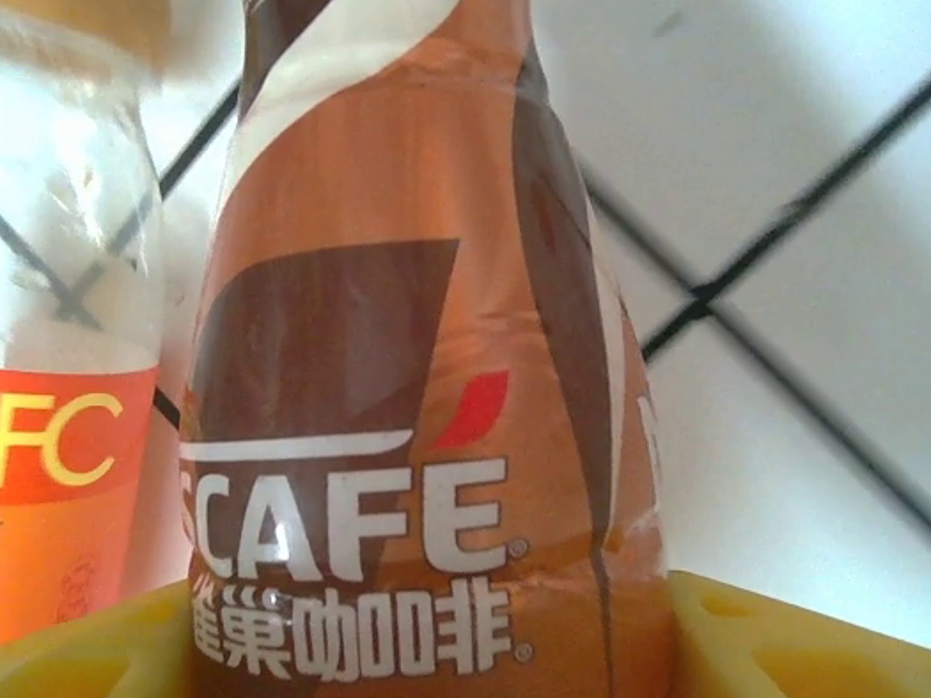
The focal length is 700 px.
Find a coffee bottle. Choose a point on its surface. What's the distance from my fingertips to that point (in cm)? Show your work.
Where the fingertips would meet: pixel (437, 614), depth ≈ 9.3 cm
Coffee bottle: pixel (405, 365), depth ≈ 6.2 cm
Ahead = object depth - fingertip depth = 6.2 - 9.3 = -3.1 cm
Right of the fingertips ≈ -0.4 cm
Down from the fingertips ≈ -3.4 cm
Distance = sqrt(ahead^2 + right^2 + down^2) = sqrt((-3.1)^2 + (-0.4)^2 + (-3.4)^2) = 4.6 cm
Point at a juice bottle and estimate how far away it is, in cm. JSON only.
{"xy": [32, 227], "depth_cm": 12.6}
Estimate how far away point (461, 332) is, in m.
0.06
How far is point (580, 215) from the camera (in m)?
0.07
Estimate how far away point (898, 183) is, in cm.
12.5
